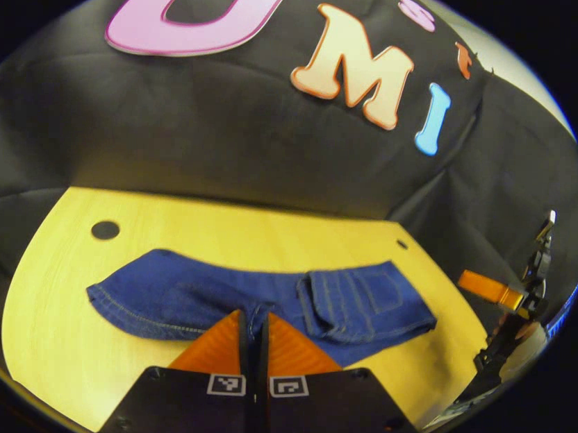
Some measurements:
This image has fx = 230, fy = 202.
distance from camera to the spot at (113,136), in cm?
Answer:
27.1 cm
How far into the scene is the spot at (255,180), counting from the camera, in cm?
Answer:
46.8 cm
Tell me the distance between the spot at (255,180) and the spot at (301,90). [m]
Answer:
0.234 m
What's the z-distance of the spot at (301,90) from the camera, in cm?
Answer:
34.6 cm
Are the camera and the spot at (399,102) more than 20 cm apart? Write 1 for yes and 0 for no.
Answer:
1
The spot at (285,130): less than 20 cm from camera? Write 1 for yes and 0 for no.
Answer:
0
